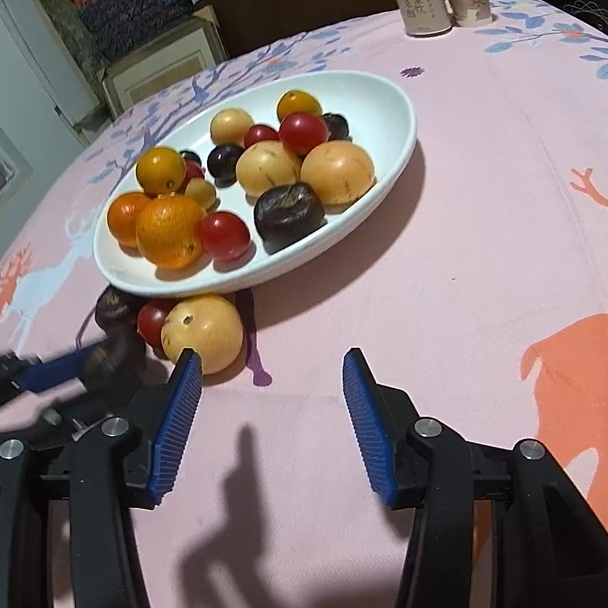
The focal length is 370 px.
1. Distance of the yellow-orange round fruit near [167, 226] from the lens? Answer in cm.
approximately 20.6 cm
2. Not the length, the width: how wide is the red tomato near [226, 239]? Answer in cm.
approximately 2.7 cm
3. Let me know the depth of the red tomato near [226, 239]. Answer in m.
approximately 0.202 m
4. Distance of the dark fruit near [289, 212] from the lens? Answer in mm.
approximately 193 mm
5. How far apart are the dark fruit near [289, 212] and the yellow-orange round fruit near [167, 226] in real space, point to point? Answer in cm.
approximately 7.1 cm
